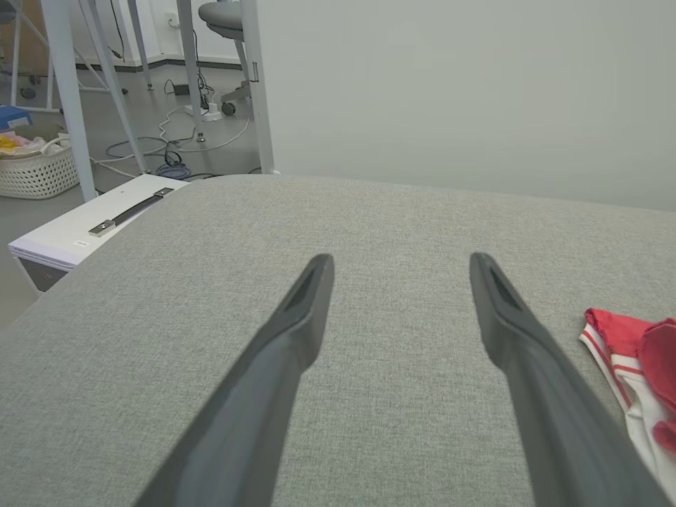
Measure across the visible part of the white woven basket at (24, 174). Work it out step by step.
Physical span ≈ 13.0 cm
Edge pixels: (19, 156), (31, 198)
Span in the image = √((31 − 19)² + (198 − 156)²) = 44 px
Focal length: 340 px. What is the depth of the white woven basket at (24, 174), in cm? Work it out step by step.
Distance = focal length × physical span ÷ span in the image = 340 × 13.0 ÷ 44 = 100.5 cm
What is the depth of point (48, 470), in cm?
17.5
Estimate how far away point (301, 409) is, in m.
0.209
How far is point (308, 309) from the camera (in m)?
0.083
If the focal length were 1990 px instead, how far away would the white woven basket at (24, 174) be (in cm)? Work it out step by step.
Distance = focal length × physical span ÷ span in the image = 1990 × 13.0 ÷ 44 = 588.0 cm
